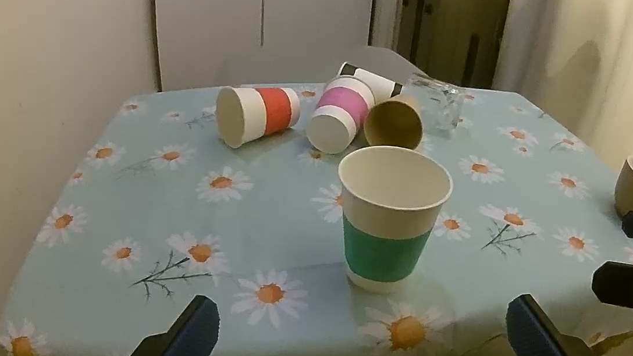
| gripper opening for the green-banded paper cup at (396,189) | 6cm |
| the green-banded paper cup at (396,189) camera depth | 26cm |
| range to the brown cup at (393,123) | 44cm |
